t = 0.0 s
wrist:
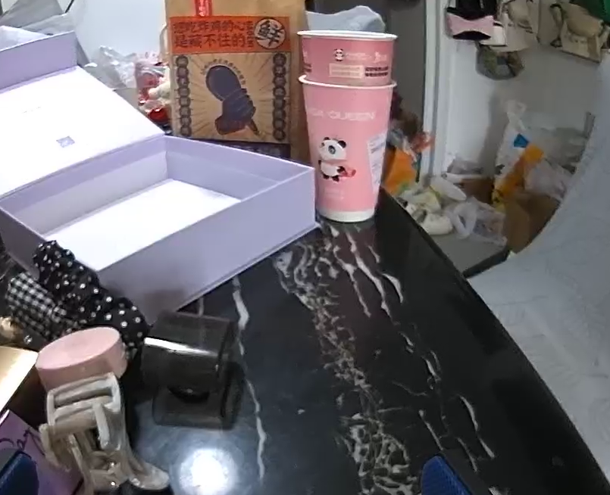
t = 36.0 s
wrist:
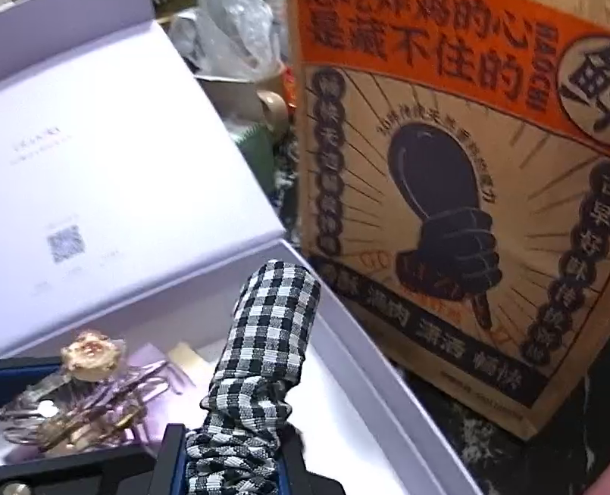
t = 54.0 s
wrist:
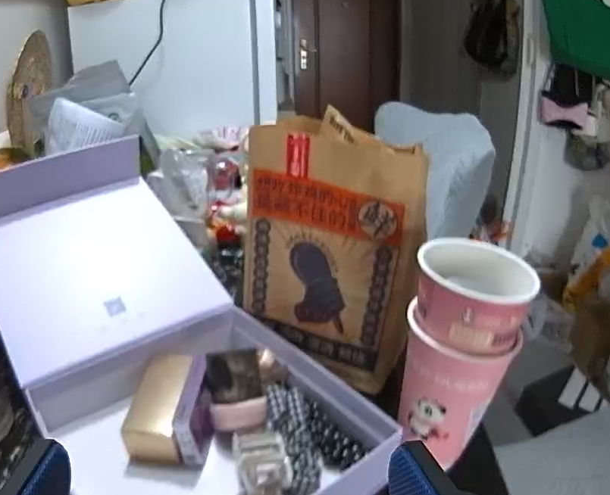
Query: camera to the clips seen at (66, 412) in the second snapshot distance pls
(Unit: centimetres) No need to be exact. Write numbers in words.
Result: thirteen centimetres
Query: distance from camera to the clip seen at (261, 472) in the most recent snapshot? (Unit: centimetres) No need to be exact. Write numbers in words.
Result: twenty-seven centimetres
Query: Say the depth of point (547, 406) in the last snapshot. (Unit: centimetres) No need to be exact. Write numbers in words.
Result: one hundred twenty-five centimetres
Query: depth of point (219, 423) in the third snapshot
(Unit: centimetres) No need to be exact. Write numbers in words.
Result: thirty-five centimetres
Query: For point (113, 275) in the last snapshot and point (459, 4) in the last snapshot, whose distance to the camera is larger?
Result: point (459, 4) in the last snapshot
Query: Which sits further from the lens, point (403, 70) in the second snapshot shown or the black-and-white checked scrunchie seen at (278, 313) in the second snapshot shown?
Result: point (403, 70) in the second snapshot shown
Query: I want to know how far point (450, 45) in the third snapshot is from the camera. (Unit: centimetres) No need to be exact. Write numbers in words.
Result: two hundred seventy-seven centimetres
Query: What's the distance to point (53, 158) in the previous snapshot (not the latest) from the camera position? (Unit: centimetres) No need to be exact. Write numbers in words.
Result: twenty-five centimetres
